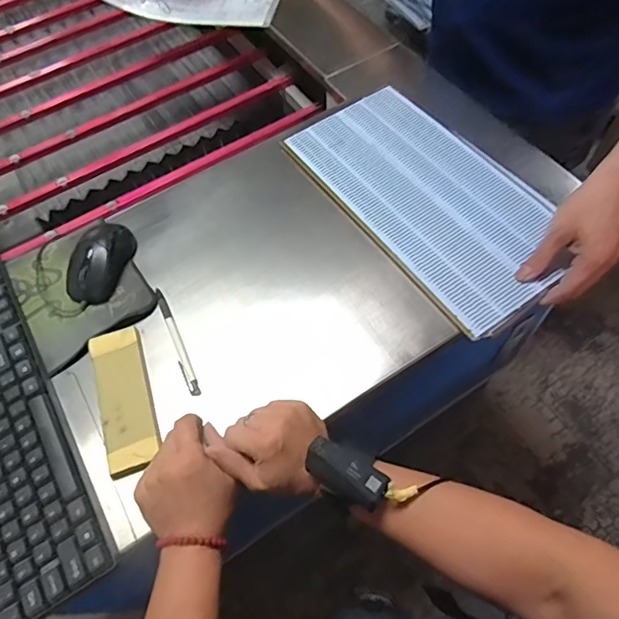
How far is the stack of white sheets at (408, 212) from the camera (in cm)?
63.8
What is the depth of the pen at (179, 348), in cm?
56.3
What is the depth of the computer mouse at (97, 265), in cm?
61.4
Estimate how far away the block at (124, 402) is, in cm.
52.8
